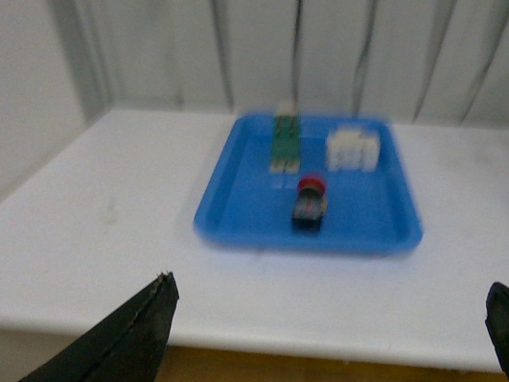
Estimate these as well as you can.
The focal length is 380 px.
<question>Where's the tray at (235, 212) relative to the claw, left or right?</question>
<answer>Left.</answer>
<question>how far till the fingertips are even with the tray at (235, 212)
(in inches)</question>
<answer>13.5 inches.</answer>
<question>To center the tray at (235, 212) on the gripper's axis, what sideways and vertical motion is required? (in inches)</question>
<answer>3.2 inches to the left; 7.7 inches down.</answer>
